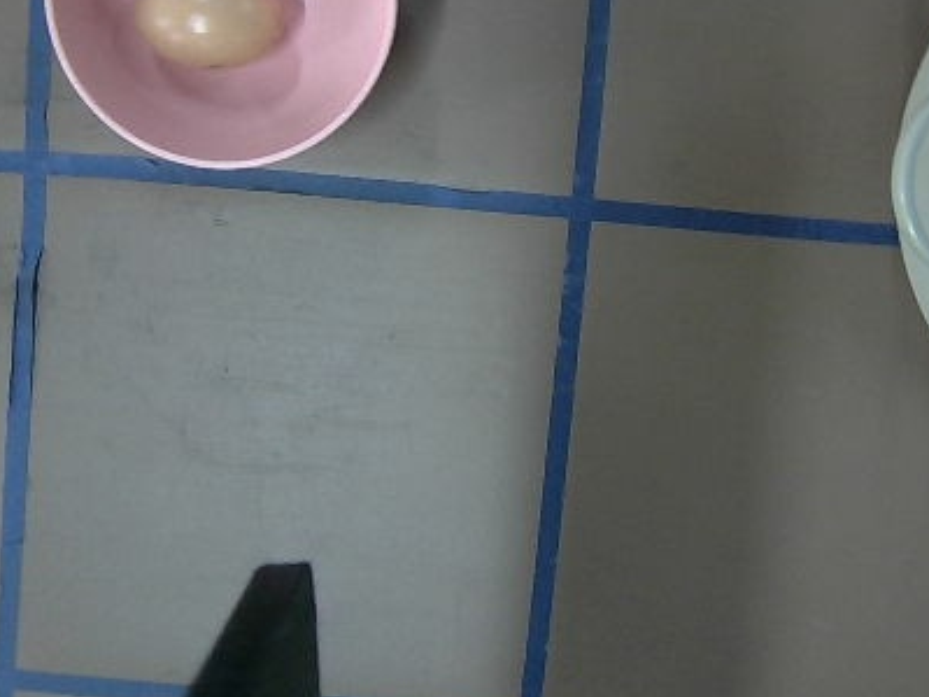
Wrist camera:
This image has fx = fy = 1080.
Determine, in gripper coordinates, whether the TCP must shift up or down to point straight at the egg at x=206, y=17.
up
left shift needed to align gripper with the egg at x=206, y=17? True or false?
true
